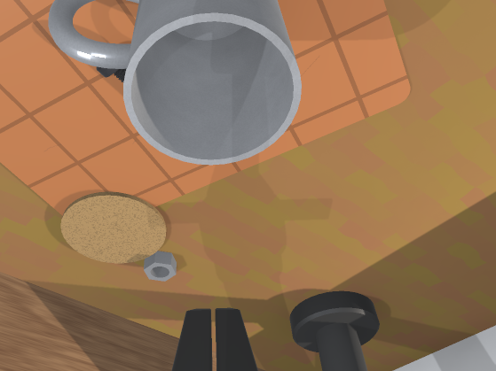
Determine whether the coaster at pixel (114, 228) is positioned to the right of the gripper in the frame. No.
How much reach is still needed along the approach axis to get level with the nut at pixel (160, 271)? About 195 millimeters.
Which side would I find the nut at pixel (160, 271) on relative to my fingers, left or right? Left.
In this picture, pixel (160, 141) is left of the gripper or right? Left.
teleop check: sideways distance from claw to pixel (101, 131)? Left by 73 millimeters.
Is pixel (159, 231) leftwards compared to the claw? Yes.
